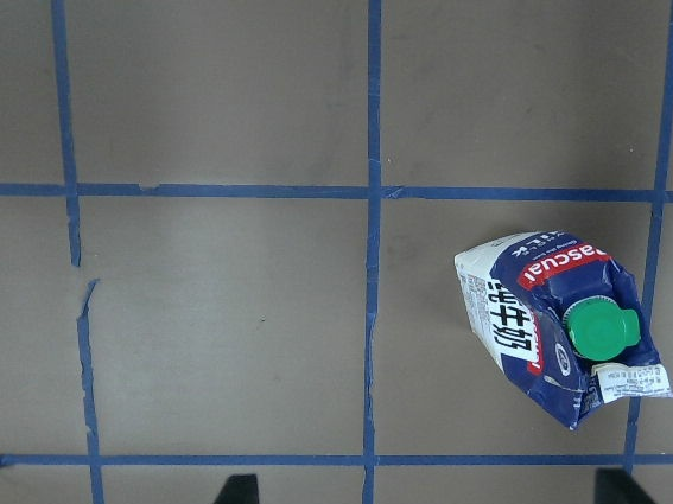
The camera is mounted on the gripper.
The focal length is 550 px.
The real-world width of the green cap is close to 3.5 cm.
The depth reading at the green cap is 28.2 cm.
